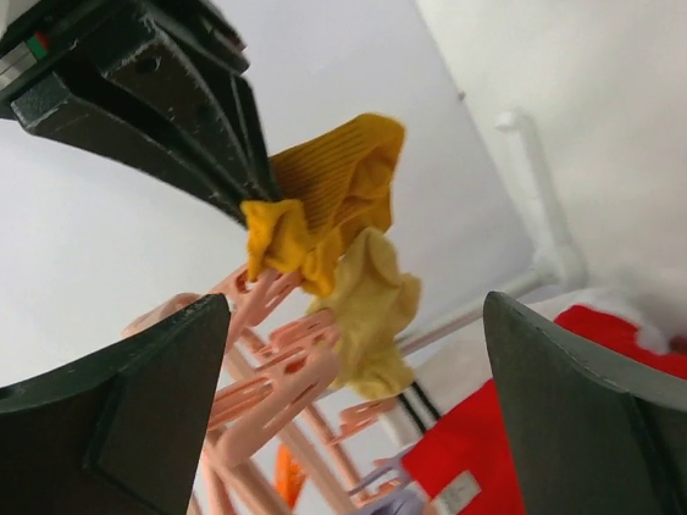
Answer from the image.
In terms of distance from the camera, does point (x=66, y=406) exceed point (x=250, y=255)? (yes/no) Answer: No.
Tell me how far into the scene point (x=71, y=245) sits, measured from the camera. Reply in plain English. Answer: Relative to the camera, point (x=71, y=245) sits at a depth of 56.9 centimeters.
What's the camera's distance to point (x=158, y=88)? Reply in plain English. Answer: Point (x=158, y=88) has a depth from the camera of 15.8 centimeters.
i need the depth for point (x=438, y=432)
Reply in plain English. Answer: The scene depth at point (x=438, y=432) is 35.7 centimeters.
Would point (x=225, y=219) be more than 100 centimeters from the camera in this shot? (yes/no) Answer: No.
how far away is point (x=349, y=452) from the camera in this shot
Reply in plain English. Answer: Point (x=349, y=452) appears at a camera distance of 57.8 centimeters.
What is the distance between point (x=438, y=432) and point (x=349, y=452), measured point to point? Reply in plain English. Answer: The segment joining point (x=438, y=432) and point (x=349, y=452) has a length of 25.2 centimeters.
